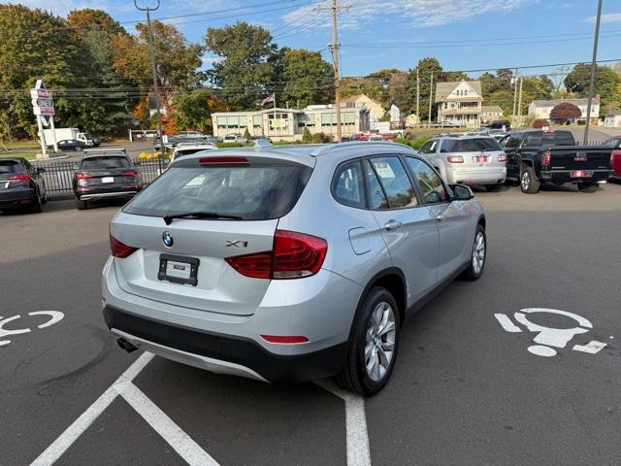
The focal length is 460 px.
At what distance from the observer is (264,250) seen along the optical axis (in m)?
2.61

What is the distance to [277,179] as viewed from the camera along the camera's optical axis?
2930 millimetres

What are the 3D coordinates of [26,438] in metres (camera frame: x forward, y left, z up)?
(2.89, 1.79, -1.29)

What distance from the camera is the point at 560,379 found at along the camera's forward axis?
344 centimetres

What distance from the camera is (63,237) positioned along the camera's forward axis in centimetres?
940

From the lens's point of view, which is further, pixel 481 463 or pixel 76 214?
pixel 76 214

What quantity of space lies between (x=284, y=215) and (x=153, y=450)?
1602 millimetres

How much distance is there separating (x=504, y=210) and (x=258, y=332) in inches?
402

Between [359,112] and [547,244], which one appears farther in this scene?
[359,112]

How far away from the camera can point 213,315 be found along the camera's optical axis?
275 centimetres

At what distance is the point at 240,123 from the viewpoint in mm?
70312

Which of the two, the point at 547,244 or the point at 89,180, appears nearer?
the point at 547,244

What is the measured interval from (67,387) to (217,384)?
3.77ft

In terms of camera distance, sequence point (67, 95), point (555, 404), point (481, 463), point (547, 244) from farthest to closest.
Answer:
point (67, 95) > point (547, 244) > point (555, 404) > point (481, 463)

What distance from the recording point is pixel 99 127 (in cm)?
6800

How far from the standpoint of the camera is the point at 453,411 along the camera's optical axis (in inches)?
121

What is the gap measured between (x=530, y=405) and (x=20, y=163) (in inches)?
532

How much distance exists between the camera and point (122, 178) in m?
12.8

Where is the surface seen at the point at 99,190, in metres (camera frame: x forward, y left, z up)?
(12.62, 5.79, 1.16)

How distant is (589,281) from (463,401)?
3.54m

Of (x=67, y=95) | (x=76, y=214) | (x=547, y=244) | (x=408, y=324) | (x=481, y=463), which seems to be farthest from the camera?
(x=67, y=95)

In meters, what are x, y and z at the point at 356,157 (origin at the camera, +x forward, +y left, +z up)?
(3.41, -0.34, 0.56)

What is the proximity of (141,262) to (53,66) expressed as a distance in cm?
7114
